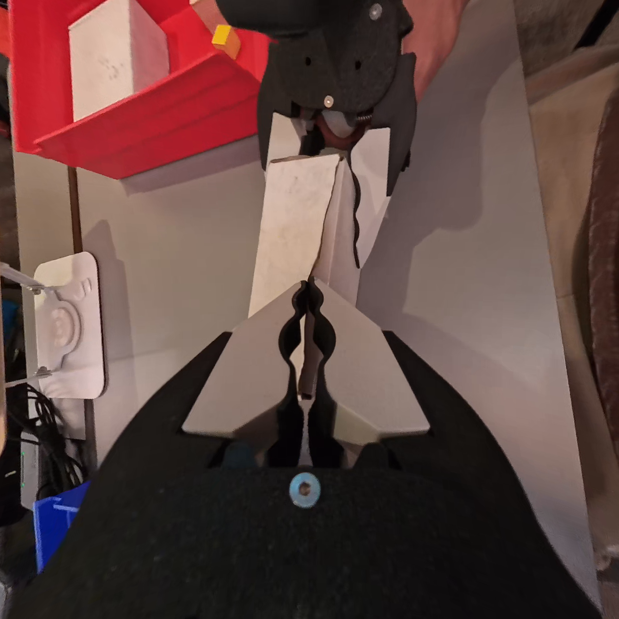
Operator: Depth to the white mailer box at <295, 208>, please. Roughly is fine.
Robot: I'd estimate 17 centimetres.
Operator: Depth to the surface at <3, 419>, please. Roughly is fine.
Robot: I'd estimate 28 centimetres.
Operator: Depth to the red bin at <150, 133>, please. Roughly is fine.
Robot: I'd estimate 28 centimetres.
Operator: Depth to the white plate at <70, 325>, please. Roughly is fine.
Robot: I'd estimate 40 centimetres.
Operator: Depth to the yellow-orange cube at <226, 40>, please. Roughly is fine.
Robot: I'd estimate 29 centimetres.
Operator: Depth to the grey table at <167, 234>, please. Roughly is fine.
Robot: I'd estimate 35 centimetres.
